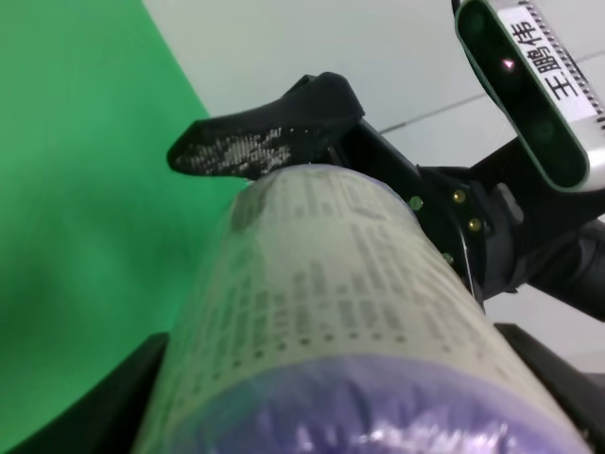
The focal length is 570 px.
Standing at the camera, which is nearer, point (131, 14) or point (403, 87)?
point (131, 14)

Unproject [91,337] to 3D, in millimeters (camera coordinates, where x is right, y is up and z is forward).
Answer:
(-149, -79, 408)

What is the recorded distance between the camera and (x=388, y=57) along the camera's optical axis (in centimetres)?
66.4

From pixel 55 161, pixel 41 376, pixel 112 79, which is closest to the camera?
pixel 41 376

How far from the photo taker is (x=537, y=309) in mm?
879

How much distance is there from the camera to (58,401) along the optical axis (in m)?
0.368

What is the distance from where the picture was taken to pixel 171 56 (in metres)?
0.614

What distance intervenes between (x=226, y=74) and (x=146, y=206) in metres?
0.231

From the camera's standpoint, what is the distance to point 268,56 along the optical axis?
2.170 ft

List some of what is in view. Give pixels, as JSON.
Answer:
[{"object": "can", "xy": [350, 312]}]

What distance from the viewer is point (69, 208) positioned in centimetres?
42.5

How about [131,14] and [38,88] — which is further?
[131,14]

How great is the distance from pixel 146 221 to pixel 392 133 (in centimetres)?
36.1

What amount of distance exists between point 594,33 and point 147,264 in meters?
0.501

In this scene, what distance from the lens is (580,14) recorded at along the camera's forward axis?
58.7 centimetres

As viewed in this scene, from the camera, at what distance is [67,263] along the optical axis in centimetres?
40.8

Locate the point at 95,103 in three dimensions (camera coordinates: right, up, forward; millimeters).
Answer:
(-171, 100, 480)

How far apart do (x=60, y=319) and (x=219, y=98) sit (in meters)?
0.368
